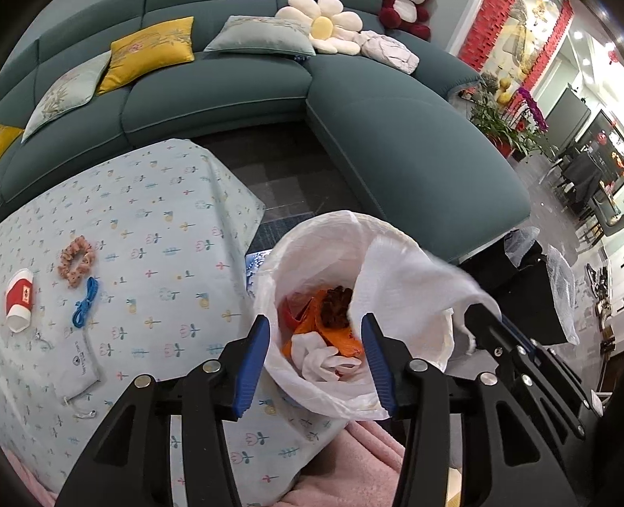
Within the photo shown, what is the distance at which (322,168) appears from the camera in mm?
1050

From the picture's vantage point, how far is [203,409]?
55 mm

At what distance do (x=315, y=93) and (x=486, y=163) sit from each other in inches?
25.51

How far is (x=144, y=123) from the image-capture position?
0.59 meters

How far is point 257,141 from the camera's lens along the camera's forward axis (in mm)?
1061

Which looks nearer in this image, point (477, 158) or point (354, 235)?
point (354, 235)

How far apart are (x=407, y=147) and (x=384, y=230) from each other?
361 millimetres

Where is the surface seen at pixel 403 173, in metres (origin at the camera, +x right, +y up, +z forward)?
(0.219, 0.193, 0.536)

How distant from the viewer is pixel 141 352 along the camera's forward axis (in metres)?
0.21

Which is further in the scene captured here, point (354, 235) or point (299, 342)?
point (299, 342)

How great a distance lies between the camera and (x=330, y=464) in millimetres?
243

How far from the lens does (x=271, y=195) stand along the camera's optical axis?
92.6 centimetres

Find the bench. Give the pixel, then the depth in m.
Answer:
(154, 220), 0.295 m

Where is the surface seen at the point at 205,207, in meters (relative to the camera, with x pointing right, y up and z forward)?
(-0.150, 0.065, 0.319)

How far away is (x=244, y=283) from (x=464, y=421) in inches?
11.25

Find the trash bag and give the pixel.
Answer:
[298,251]

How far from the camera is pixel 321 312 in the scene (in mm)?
439

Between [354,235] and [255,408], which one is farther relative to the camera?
[354,235]

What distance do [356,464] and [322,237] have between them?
305 millimetres
